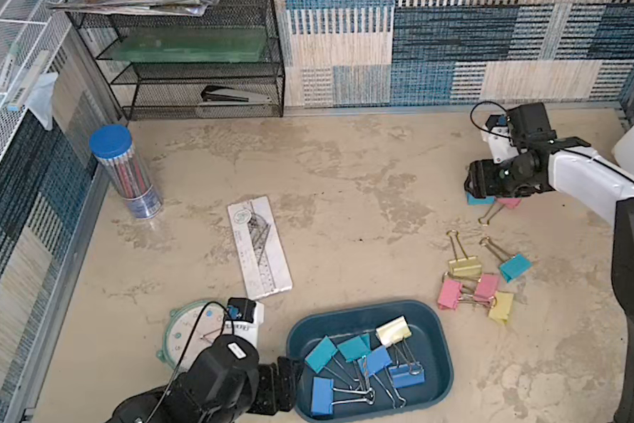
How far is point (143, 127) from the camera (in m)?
1.21
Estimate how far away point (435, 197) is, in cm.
108.7
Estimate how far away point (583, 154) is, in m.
0.72
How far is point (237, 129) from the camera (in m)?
1.20
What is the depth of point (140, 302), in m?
0.95
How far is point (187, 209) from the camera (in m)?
1.07
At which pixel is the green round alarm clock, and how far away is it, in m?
(189, 325), 0.892 m
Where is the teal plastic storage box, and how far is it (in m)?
(354, 361), 0.855 m
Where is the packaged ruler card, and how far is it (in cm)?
(266, 272), 97.2 cm
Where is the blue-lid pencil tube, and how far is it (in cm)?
(113, 145), 91.5 cm
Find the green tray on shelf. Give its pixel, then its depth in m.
(232, 43), 1.079 m
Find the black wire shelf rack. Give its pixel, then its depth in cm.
(167, 35), 106.6 cm
